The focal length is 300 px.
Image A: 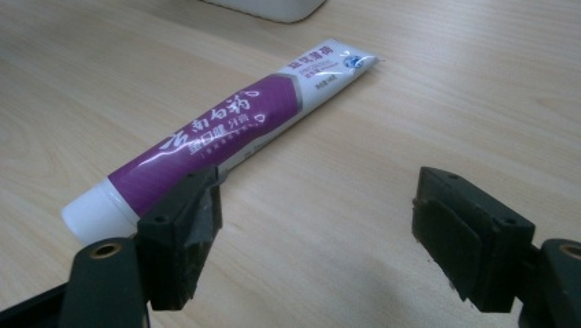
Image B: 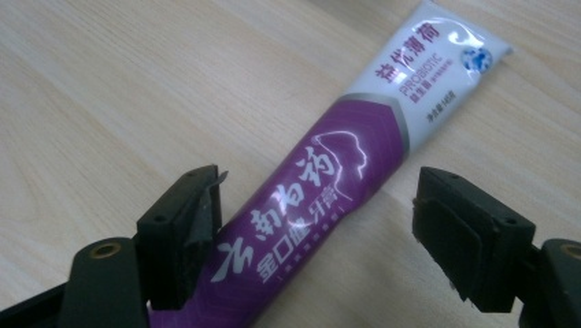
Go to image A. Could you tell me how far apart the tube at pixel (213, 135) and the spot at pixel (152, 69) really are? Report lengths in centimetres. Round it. 12
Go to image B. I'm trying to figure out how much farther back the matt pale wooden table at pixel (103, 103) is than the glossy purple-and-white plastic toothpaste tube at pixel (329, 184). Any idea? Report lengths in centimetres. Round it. 4
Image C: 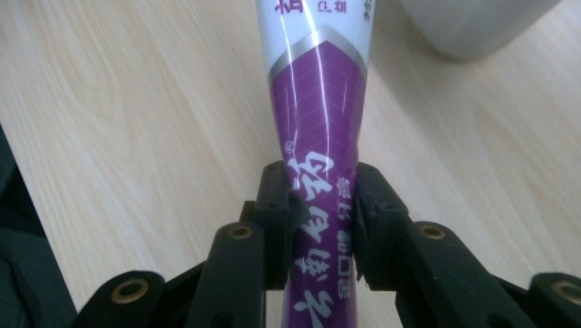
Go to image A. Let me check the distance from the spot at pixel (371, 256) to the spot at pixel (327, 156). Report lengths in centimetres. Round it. 6
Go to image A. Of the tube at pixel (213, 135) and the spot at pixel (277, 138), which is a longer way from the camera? spot at pixel (277, 138)
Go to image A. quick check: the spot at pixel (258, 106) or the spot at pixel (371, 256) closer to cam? spot at pixel (371, 256)
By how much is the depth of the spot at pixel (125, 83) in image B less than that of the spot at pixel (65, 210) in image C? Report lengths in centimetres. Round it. 3
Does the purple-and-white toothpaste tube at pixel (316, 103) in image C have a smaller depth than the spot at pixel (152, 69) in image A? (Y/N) Y
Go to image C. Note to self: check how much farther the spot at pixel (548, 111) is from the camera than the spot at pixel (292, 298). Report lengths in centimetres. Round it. 9
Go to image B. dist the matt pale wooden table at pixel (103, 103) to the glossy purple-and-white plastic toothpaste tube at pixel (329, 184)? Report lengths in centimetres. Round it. 12
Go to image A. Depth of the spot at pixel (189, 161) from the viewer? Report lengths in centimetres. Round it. 14
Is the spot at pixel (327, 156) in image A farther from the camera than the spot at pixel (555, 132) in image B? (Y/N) Y
